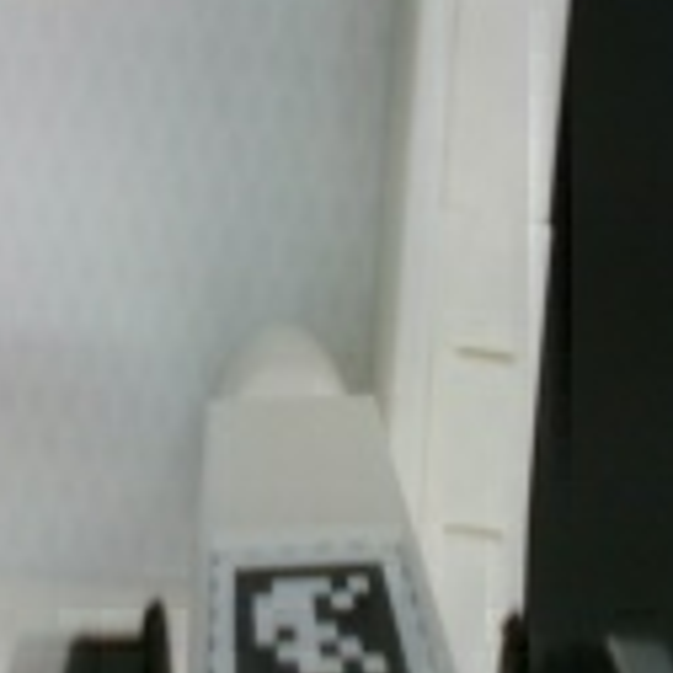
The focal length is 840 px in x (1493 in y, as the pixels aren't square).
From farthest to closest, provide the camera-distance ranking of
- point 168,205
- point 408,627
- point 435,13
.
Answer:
1. point 168,205
2. point 435,13
3. point 408,627

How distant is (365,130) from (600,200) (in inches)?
2.13

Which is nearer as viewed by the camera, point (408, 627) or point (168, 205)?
point (408, 627)

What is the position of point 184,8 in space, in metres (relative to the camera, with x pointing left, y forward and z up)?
(0.032, 0.175, 0.039)

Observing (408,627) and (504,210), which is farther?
(504,210)

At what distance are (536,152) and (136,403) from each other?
0.09 meters

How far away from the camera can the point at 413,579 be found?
0.10 m

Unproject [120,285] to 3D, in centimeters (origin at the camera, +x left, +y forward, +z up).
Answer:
(4.7, 18.0, 0.6)

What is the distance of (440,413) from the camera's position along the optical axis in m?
0.17

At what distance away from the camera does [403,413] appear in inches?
6.47

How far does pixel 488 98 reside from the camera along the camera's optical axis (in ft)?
0.52

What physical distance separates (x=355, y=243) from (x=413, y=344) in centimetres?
2.7

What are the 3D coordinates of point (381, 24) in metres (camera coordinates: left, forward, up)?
(-0.010, 0.180, 0.038)

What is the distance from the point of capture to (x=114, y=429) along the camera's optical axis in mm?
183

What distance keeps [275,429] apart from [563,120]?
0.312ft

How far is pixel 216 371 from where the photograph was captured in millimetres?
184

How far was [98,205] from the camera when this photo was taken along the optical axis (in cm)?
17.7

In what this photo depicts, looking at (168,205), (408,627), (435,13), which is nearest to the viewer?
(408,627)

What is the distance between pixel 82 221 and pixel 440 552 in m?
0.08

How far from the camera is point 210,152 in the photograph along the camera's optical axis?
179 mm

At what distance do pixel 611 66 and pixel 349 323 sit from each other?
66 mm

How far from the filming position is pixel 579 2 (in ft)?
0.61
